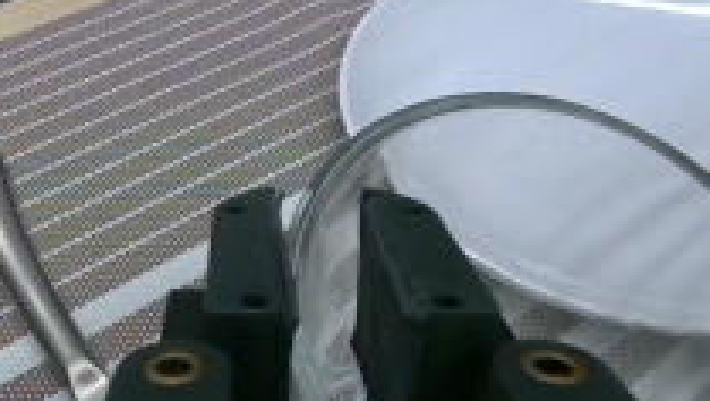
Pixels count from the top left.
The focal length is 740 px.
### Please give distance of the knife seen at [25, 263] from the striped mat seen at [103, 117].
~8 cm

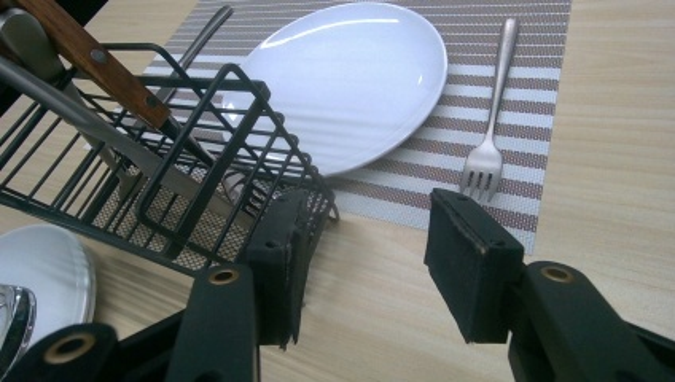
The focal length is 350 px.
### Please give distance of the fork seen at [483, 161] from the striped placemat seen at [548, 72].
~10 cm

